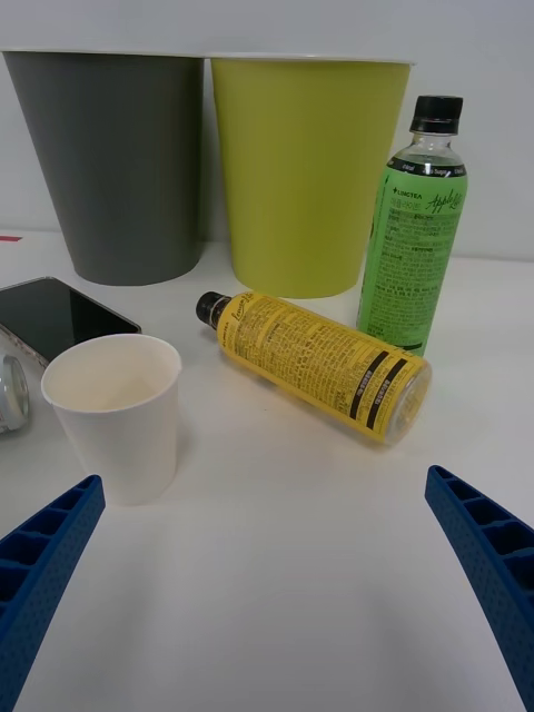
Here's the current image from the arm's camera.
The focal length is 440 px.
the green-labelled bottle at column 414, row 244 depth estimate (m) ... 0.315
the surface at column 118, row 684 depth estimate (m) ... 0.183
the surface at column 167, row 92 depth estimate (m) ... 0.407
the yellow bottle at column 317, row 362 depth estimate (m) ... 0.300
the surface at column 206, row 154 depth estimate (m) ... 0.550
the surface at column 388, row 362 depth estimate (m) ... 0.280
